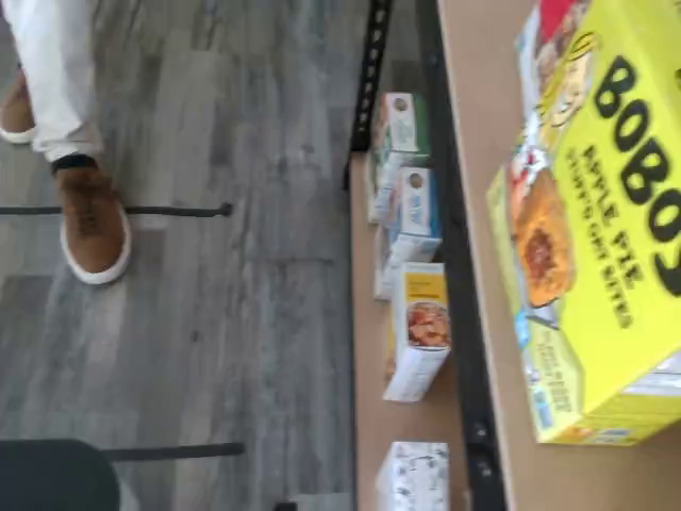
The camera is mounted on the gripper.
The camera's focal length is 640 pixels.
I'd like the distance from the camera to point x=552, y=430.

0.300 m.

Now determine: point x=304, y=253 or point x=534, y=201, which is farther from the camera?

Point x=304, y=253.

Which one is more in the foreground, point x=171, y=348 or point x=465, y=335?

Point x=465, y=335.

